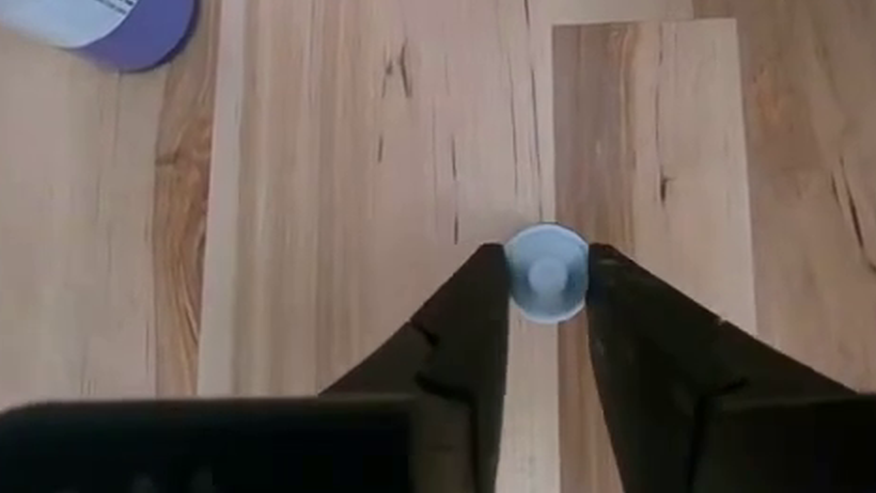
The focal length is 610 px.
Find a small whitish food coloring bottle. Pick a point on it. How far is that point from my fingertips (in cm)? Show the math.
Where the fingertips would meet: pixel (553, 268), depth ≈ 10.9 cm
Small whitish food coloring bottle: pixel (544, 275), depth ≈ 10.5 cm
Ahead = object depth − fingertip depth = 10.5 − 10.9 = -0.4 cm
Right of the fingertips ≈ -0.2 cm
Down from the fingertips ≈ 0.1 cm
Straight-line distance = √(ahead² + right² + down²) = √((-0.4)² + (-0.2)² + 0.1²) = 0.5 cm
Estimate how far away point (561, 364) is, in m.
0.14
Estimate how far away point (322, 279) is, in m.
0.15
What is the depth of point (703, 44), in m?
0.14
